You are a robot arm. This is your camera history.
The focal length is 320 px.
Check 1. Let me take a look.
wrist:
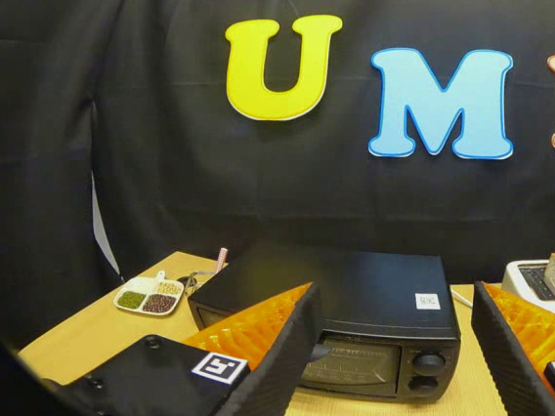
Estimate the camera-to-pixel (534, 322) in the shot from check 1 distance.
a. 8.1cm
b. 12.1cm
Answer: a.
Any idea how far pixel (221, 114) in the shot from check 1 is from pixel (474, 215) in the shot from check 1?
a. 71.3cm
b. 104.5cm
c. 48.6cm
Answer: a.
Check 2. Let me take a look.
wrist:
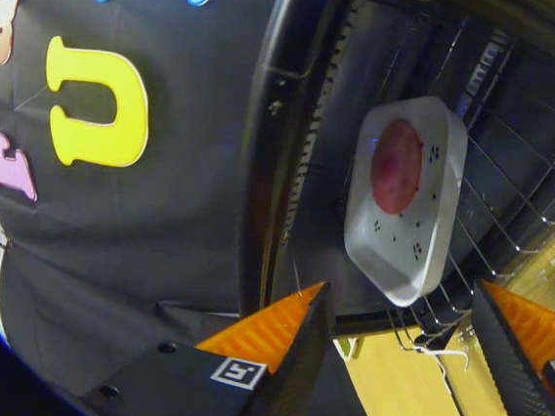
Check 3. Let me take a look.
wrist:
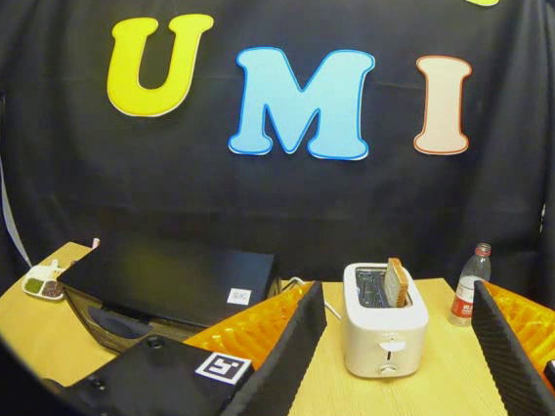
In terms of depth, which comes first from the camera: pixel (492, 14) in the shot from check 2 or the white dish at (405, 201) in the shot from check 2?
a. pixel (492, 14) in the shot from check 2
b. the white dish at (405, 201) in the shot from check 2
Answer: a.
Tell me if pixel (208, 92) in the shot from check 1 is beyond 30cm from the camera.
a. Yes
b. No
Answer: a.
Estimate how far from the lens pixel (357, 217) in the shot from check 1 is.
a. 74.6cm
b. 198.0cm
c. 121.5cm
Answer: a.
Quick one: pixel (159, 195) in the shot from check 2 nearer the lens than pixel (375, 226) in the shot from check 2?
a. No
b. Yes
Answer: a.
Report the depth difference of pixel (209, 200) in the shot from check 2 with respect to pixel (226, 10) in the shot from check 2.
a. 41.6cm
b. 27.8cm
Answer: b.
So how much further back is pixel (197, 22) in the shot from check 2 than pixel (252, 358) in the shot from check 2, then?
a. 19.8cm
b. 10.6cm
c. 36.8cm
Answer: c.
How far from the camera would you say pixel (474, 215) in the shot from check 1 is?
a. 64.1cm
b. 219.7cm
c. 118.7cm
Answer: a.
